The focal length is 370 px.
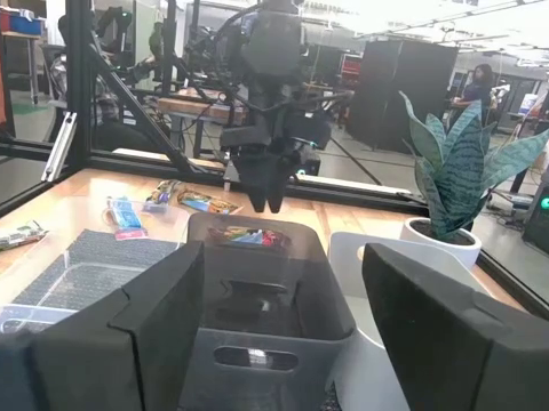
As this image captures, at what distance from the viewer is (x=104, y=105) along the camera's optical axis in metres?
0.753

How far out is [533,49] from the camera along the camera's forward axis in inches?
154.31

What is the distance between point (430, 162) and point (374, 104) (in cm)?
416.3

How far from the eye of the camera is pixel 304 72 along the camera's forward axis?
0.441 m

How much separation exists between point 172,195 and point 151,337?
617 mm

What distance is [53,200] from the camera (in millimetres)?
552

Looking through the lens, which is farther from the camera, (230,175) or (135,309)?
(230,175)

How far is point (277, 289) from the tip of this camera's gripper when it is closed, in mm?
326

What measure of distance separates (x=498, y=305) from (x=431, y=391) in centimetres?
2.2

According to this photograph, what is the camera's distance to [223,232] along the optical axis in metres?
0.404

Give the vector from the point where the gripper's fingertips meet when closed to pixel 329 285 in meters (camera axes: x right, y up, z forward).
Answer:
(0.044, -0.051, 0.213)

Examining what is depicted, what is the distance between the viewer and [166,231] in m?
0.522

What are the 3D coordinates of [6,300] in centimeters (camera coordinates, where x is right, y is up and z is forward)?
(-25.2, -9.0, 32.7)

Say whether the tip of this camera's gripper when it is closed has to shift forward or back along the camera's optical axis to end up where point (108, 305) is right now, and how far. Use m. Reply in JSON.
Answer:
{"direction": "back", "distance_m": 0.044}

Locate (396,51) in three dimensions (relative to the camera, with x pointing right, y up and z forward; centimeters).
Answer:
(132.3, 168.5, 410.4)

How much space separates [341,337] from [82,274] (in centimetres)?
28.4

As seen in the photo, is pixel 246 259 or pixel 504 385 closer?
pixel 504 385

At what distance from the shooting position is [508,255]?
2.946 m

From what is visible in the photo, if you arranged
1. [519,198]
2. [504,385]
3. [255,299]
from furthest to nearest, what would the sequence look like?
1. [519,198]
2. [255,299]
3. [504,385]

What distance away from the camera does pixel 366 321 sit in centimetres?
40.7

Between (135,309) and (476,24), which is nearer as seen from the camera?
(135,309)

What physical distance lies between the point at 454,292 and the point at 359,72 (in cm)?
463.8

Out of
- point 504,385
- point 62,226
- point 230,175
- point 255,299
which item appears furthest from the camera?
point 230,175

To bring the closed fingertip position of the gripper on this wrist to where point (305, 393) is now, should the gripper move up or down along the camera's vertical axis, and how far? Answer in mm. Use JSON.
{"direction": "down", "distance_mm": 113}

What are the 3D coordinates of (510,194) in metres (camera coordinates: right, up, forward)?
(2.405, 0.111, 3.894)

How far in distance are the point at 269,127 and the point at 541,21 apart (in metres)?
4.620

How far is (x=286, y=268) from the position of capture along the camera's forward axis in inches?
16.61
